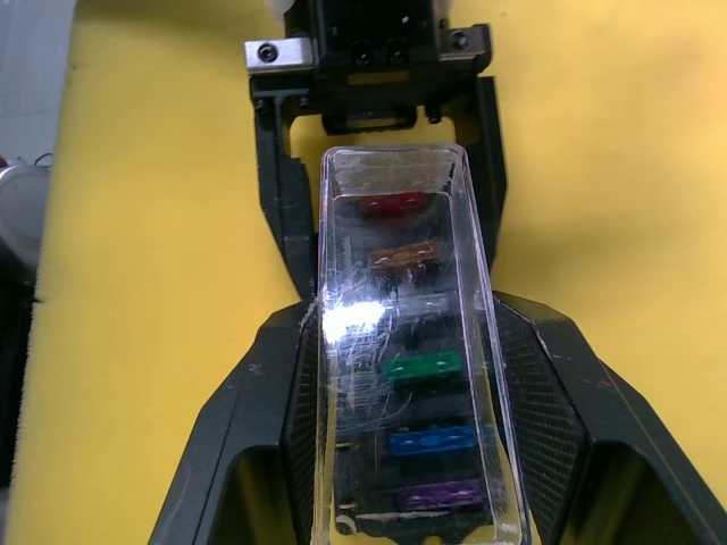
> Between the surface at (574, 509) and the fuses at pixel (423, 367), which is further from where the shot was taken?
fuses at pixel (423, 367)
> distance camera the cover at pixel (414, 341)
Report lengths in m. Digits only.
0.094
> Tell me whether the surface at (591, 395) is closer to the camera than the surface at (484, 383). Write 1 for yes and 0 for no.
1
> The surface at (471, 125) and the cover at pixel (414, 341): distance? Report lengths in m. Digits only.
0.082
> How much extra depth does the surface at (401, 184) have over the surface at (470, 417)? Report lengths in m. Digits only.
0.024
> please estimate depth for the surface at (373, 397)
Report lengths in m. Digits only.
0.090
